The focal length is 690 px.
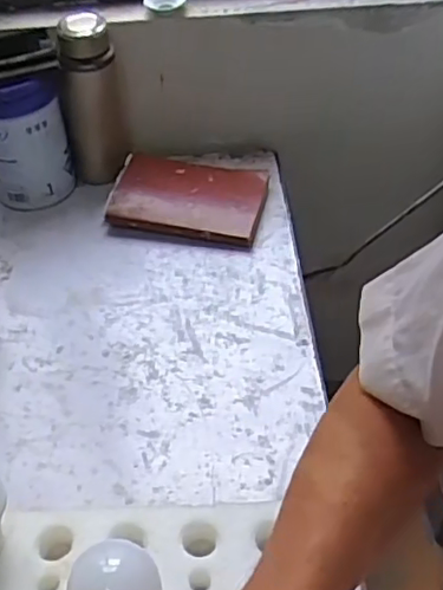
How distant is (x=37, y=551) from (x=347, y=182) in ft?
2.51

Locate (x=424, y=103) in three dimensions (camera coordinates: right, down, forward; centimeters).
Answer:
(30.7, -29.0, 106.3)

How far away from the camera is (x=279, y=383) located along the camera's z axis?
781mm

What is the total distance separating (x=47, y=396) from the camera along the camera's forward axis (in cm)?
77.5

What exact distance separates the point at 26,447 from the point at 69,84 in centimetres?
48.4

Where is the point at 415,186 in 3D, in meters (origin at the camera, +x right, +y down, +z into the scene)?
(0.311, -0.176, 1.133)

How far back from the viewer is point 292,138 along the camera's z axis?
1.08 metres

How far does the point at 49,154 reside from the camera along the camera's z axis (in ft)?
3.15

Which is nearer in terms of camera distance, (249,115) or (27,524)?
(27,524)

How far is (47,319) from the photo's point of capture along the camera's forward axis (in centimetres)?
85.9

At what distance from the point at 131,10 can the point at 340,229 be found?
0.48 metres

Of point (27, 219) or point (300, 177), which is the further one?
point (300, 177)

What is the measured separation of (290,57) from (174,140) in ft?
0.68

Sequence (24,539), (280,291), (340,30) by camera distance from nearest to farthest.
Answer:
(24,539) < (280,291) < (340,30)

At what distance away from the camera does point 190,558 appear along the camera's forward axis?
0.57 metres

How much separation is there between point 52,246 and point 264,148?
0.37 m

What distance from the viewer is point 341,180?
1122 millimetres

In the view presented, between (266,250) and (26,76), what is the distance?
0.39m

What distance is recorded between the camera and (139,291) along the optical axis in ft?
2.92

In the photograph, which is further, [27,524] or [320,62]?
[320,62]

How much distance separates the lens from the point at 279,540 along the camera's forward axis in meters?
0.38

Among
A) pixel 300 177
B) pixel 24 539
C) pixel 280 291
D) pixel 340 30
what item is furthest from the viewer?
pixel 300 177

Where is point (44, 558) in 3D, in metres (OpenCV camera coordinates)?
(-0.149, 0.221, 0.575)
